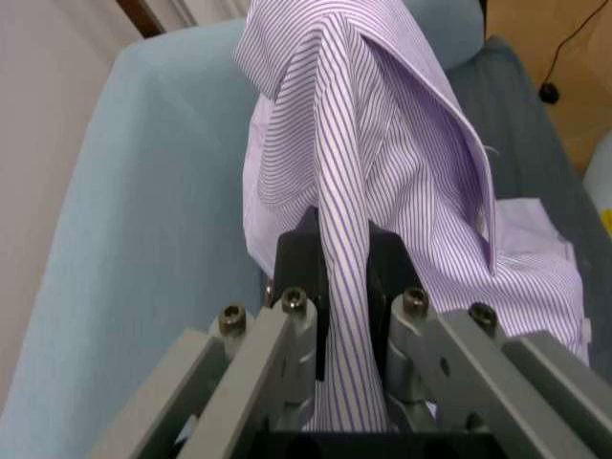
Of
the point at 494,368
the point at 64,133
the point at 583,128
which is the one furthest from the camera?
the point at 583,128

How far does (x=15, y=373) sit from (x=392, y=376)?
50.8 centimetres

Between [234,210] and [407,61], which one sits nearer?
[407,61]

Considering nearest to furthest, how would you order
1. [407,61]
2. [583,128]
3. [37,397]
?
[407,61], [37,397], [583,128]

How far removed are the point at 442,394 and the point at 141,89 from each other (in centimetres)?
66.7

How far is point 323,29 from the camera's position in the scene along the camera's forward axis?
14.1cm

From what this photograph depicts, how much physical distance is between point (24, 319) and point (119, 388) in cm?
15.6

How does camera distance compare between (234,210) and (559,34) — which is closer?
(234,210)

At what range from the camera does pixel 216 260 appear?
2.134 feet

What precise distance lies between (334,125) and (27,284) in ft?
1.741

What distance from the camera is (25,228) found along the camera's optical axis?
0.462m

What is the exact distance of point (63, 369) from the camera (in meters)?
0.382

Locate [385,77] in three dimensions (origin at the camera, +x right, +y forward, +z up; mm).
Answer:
(42, 156, 58)

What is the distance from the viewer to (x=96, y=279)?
43.8cm

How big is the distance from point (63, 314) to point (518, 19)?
143.3cm

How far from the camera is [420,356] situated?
0.088m

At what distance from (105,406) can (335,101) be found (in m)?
0.436

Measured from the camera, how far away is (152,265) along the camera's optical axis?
51.6 cm

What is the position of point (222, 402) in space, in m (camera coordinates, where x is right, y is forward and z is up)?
(-0.016, 0.063, -0.026)

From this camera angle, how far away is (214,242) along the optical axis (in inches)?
25.77

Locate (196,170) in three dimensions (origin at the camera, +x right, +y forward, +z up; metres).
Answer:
(-0.222, 0.645, 0.094)

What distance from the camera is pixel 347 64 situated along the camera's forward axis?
5.25 inches

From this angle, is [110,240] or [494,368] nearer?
[494,368]
